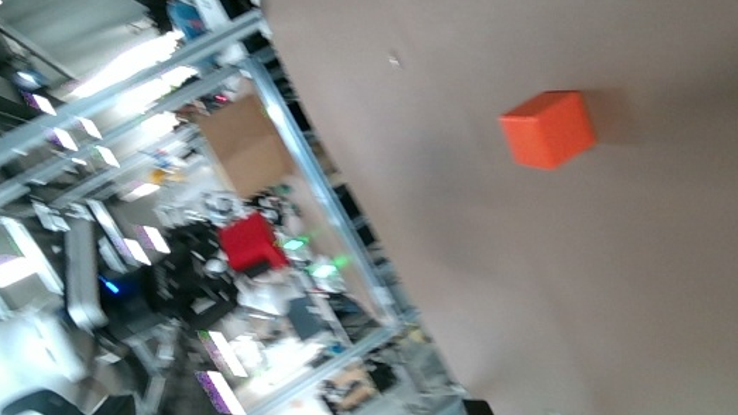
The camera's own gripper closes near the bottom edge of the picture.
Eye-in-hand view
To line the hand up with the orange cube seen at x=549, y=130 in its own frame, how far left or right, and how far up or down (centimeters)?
Move the gripper 18.4 centimeters right and 9.2 centimeters up.
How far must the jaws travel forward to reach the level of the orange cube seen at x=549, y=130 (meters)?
0.286 meters forward.
